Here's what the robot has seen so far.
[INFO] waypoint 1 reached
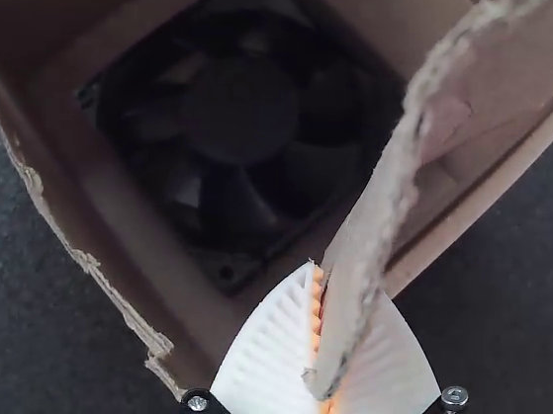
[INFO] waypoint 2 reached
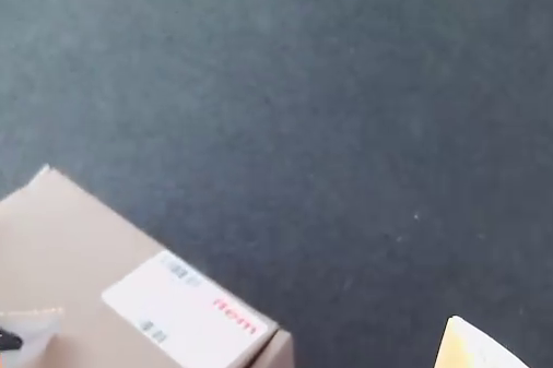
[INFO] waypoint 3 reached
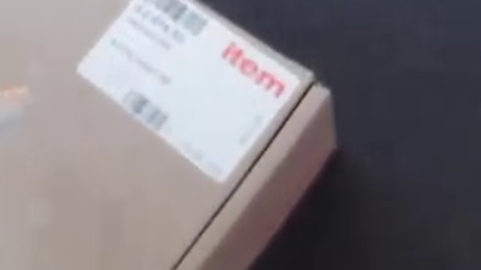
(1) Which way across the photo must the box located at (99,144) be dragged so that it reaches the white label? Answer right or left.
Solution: Right.
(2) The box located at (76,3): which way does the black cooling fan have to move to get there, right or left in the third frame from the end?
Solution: Left.
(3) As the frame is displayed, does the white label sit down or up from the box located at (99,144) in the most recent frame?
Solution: Up.
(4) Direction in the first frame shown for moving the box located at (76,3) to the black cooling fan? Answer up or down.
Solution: Down.
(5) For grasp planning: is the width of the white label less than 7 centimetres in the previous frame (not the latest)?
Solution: Yes.
